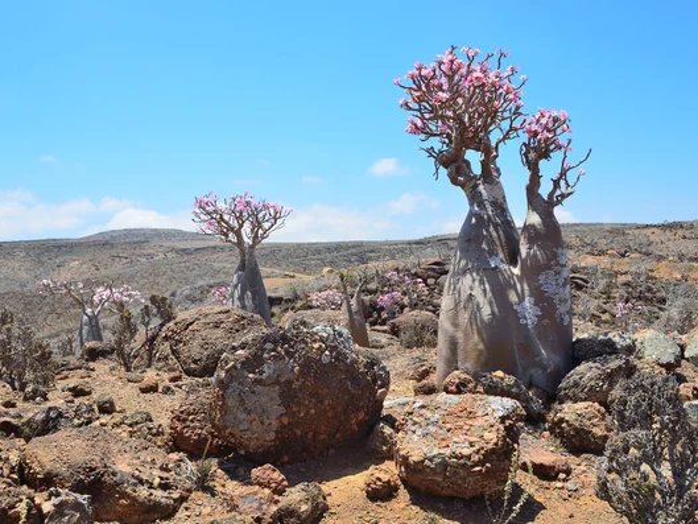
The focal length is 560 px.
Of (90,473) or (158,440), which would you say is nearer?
(90,473)

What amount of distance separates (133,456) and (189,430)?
60cm

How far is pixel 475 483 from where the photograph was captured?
11.1ft

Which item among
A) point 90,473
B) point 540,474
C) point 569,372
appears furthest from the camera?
point 569,372

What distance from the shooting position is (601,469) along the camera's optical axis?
2.98 m

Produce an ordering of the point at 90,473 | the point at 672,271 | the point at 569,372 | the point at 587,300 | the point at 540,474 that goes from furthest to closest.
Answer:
the point at 672,271, the point at 587,300, the point at 569,372, the point at 540,474, the point at 90,473

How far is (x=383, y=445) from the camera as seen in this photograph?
163 inches

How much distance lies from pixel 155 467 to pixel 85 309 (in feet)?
32.6

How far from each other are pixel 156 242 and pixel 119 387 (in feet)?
224

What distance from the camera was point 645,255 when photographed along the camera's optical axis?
24.2 meters

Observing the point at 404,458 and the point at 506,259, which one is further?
the point at 506,259

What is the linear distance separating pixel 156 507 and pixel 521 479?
2378 mm

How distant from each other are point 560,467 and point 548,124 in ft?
11.3

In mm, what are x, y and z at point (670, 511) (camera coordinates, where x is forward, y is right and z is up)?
(2624, 1516, -1174)

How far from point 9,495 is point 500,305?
4.10 meters

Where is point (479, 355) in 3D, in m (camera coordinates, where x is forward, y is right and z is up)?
(5.35, 1.25, -0.90)

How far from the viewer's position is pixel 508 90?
5885 mm

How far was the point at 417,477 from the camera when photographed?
11.5ft

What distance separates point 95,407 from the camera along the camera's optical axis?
4.99 metres

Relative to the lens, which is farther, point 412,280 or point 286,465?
point 412,280

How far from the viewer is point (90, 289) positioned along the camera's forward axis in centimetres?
1366

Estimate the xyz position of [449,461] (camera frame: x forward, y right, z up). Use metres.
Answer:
(3.41, 0.61, -1.22)

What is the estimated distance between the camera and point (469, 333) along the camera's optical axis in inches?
213
